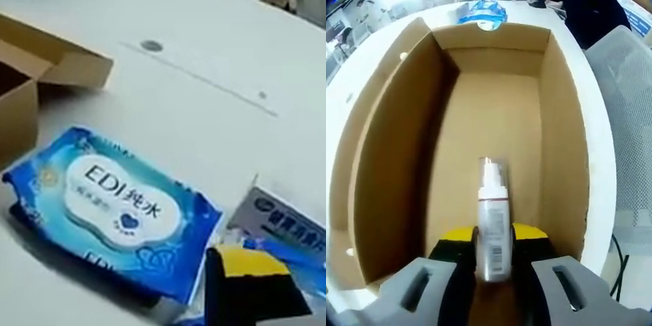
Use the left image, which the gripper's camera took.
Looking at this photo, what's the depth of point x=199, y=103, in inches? approximately 19.1 inches
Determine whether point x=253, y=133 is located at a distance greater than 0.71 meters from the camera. nope
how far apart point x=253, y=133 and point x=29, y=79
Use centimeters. approximately 31.1 centimeters
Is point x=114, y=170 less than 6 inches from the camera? nope
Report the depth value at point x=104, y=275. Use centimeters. approximately 27.7 centimeters
